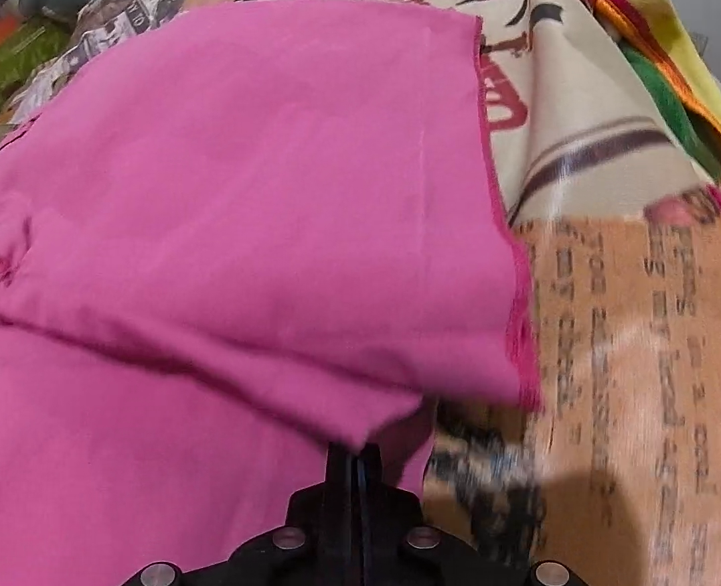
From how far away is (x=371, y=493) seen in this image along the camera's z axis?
0.088 meters

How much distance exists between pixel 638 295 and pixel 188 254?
5.26 inches

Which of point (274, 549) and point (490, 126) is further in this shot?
point (490, 126)

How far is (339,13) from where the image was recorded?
0.583 feet

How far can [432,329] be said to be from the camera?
100 mm

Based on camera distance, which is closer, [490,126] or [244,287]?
[244,287]

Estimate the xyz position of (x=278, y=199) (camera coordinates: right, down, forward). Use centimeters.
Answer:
(-2.5, -2.9, 12.2)

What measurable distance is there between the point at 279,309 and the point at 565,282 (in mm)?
85

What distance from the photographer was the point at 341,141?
0.137m

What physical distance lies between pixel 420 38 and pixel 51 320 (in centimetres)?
19.7

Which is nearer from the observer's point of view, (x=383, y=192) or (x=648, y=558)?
(x=648, y=558)

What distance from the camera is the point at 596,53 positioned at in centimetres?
12.5

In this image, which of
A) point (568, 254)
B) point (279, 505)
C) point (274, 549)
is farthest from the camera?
point (568, 254)

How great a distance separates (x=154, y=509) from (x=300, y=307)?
2.67 inches

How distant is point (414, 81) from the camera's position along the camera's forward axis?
0.158m

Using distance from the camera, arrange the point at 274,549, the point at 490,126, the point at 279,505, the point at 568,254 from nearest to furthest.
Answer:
the point at 274,549
the point at 279,505
the point at 568,254
the point at 490,126

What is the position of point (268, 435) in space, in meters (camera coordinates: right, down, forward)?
(-0.025, 0.038, 0.104)

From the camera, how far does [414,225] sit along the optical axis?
0.114m

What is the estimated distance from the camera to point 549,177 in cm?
12.5

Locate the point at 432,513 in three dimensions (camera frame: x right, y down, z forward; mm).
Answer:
(21, 61, 103)

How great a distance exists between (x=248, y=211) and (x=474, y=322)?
0.238ft

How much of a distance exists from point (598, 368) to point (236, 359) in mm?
102

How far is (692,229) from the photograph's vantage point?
98 millimetres
